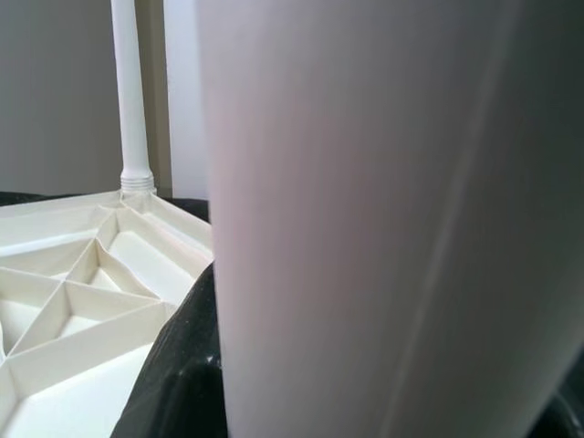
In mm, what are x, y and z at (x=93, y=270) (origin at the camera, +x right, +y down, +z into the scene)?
(-204, 58, 378)

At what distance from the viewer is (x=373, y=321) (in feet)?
0.198

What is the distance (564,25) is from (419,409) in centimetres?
6.3

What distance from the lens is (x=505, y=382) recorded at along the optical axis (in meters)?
0.066

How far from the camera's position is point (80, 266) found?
1.185 ft

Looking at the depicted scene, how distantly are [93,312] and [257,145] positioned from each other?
333 millimetres

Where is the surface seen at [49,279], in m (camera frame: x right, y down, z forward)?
(-0.219, 0.059, 0.333)

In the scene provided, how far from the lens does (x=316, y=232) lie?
0.057m

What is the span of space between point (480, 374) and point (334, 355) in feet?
0.085

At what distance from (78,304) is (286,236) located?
33.8 cm

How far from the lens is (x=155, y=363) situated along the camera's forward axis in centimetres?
6.5

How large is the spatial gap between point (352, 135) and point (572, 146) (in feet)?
0.099

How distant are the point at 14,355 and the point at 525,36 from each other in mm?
338

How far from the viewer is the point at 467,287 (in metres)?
0.058

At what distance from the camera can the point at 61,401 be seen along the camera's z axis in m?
0.242

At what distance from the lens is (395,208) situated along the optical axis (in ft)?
0.176

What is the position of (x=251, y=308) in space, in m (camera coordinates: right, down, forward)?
(-0.007, 0.017, 0.065)

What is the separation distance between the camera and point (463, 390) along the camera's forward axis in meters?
0.065
